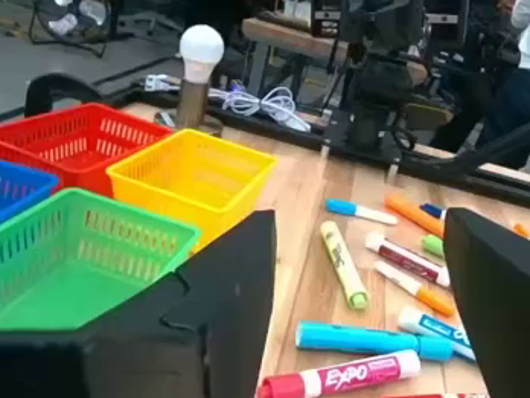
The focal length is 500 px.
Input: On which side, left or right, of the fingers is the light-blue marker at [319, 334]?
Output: left
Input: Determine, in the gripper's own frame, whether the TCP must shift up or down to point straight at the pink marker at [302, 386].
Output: down
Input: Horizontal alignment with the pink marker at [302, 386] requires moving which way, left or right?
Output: left
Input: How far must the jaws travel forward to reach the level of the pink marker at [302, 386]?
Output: about 14.3 cm
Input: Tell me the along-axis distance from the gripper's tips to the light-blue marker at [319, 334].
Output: about 19.3 cm
